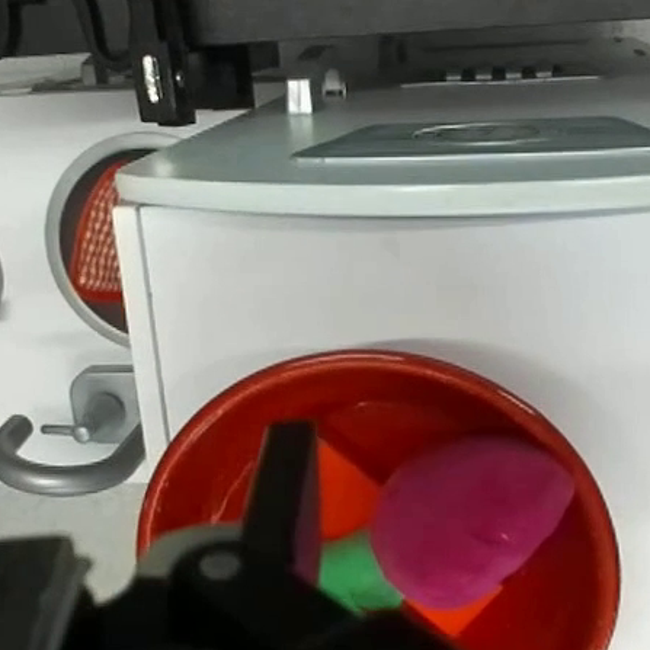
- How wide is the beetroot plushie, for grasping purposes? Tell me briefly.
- 66 mm wide.
